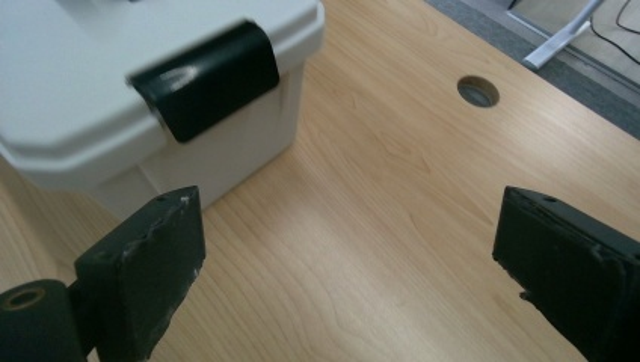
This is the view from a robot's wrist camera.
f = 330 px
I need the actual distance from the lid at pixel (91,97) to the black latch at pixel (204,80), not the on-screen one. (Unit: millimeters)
About 49 mm, straight-line.
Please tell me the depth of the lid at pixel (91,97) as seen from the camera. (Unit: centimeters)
Roughly 14.5 cm from the viewpoint.
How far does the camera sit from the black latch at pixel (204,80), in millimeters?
Close to 158 mm.
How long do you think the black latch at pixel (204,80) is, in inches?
Around 2.8 in long.
